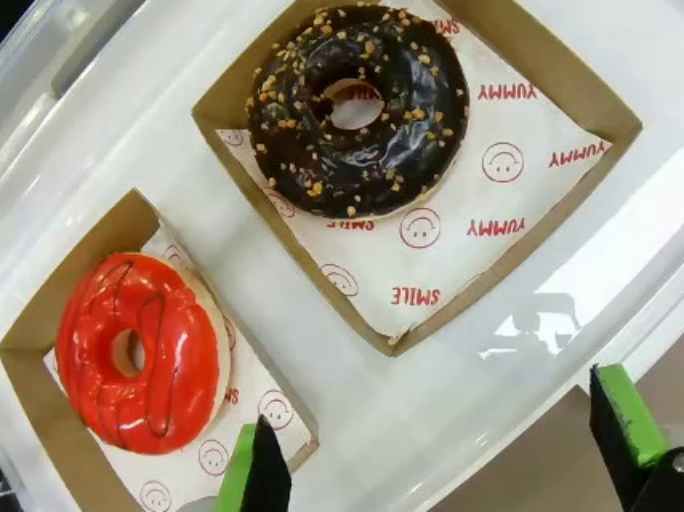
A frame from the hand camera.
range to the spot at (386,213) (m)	0.229
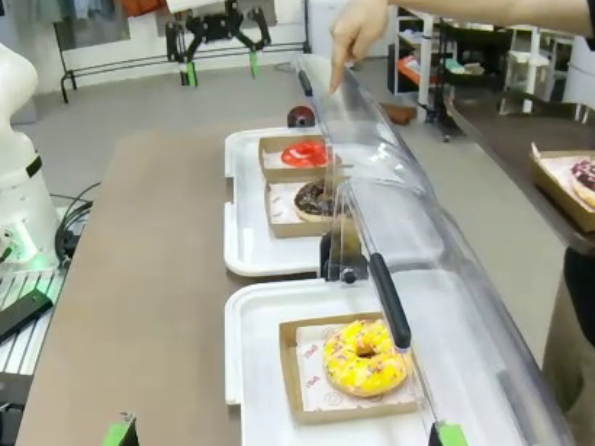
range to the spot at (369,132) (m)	0.684
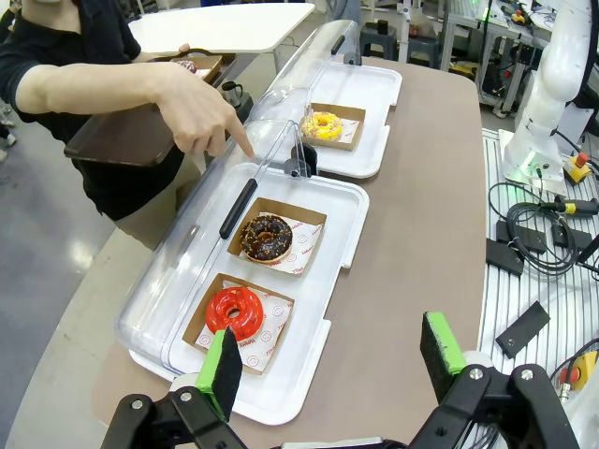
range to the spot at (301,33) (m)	2.910
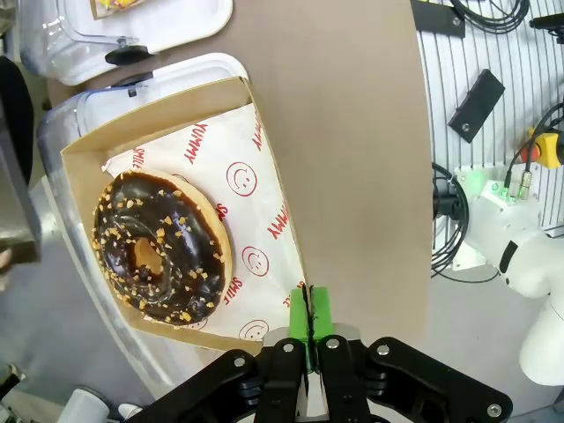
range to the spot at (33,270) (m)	1.691
